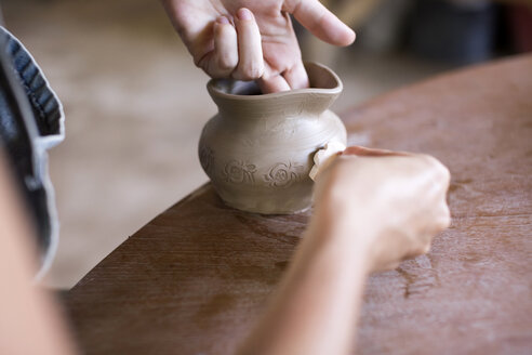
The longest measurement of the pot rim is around 10 centimetres.
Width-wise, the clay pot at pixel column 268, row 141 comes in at 10 centimetres.
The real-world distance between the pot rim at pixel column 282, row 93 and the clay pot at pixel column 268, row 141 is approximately 4 centimetres.
